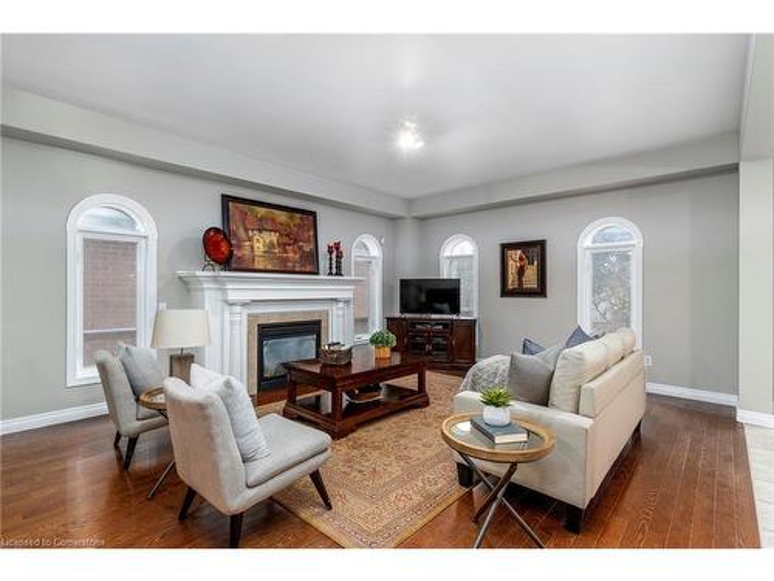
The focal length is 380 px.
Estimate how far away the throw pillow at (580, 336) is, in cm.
313.9
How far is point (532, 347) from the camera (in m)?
3.008
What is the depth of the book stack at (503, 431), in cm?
194.0
